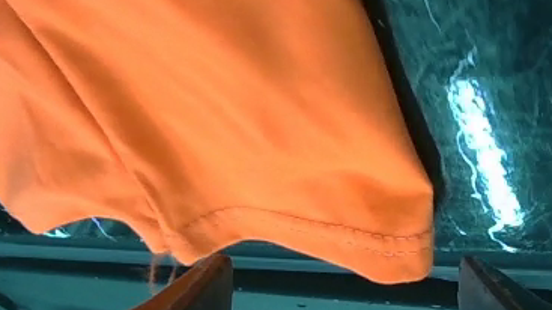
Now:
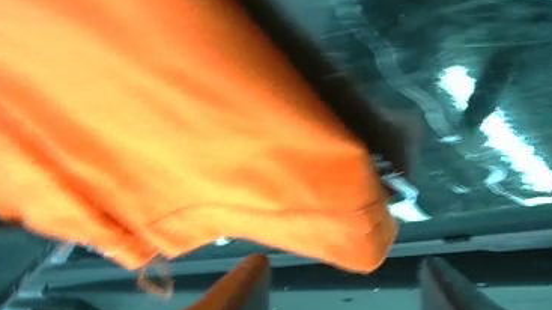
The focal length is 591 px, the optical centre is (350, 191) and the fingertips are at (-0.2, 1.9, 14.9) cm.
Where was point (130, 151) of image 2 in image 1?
[191, 150]
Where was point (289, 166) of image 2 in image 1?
[354, 189]
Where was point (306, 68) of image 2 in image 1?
[410, 122]
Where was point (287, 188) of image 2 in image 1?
[344, 206]
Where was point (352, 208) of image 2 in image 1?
[403, 232]
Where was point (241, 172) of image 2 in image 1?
[301, 185]
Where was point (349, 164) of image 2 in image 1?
[415, 198]
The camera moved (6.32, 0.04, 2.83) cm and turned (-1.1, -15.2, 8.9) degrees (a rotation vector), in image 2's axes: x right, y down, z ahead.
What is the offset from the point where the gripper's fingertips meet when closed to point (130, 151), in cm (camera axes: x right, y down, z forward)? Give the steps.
Match in image 1: (191, 150)
Lens distortion: small
Without the rotation = (191, 150) rotated by (1.1, 15.2, -8.9) degrees = (346, 153)
Shift in x = 346 − 130 = 216 px
Pixels from centre = 346 − 350 = -4 px
Depth = (focal length × move right − pixels from centre × move ahead) / shift = (591 × 6.32 − (-4) × 2.83) / 216 = (3735.12 − (-11.32)) / 216 = 3746.44 / 216 = 17.3 cm
Right of the camera = (x − centre x) × depth / focal length = (130 − 350) × 17.3 / 591 = -6.4 cm
Down from the camera = (y − centre y) × depth / focal length = (151 − 191) × 17.3 / 591 = -1.2 cm
From the fingertips = (right, down, depth) − fingertips = (-6.4, -1.2, 17.3) − (-0.2, 1.9, 14.9) = (-6.2, -3.1, 2.4) cm
Between the fingers? no
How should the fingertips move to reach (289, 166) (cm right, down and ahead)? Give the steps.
Match in image 1: (354, 189)
Lens distortion: small
Without the rotation = (354, 189) rotated by (1.1, 15.2, -8.9) degrees = (513, 164)
Shift in x = 513 − 289 = 224 px
Pixels from centre = 513 − 350 = 163 px
Depth = (focal length × move right − pixels from centre × move ahead) / shift = (591 × 6.32 − 163 × 2.83) / 224 = (3735.12 − 461.29) / 224 = 3273.83 / 224 = 14.6 cm
Right of the camera = (x − centre x) × depth / focal length = (289 − 350) × 14.6 / 591 = -1.5 cm
Down from the camera = (y − centre y) × depth / focal length = (166 − 191) × 14.6 / 591 = -0.6 cm
From the fingertips = (right, down, depth) − fingertips = (-1.5, -0.6, 14.6) − (-0.2, 1.9, 14.9) = (-1.3, -2.5, -0.3) cm
Between the fingers? no
